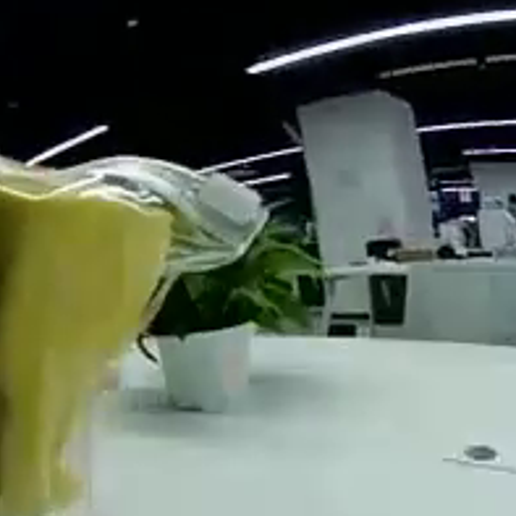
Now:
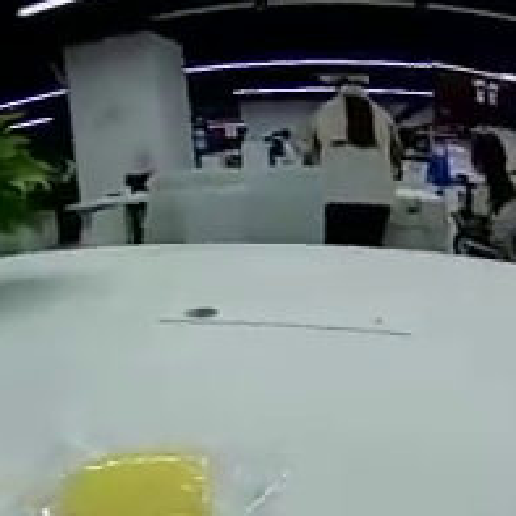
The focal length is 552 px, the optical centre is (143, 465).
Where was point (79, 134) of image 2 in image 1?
[319, 196]
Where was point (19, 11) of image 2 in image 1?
[248, 69]
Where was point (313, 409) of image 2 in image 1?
out of view
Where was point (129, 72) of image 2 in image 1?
[363, 132]
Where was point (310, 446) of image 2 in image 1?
out of view
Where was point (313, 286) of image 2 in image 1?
out of view
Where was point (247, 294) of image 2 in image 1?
out of view
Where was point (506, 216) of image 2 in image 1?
out of view
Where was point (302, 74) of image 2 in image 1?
out of view
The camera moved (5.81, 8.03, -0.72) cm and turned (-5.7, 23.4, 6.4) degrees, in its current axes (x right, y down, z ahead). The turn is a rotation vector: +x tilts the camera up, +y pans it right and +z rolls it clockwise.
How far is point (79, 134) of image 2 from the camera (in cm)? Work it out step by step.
Same point in image 1: (319, 196)
Lens distortion: too large to triangulate
Depth: about 479.3 cm
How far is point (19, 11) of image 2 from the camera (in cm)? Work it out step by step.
Same point in image 1: (248, 69)
Lens distortion: too large to triangulate
Depth: about 348.9 cm
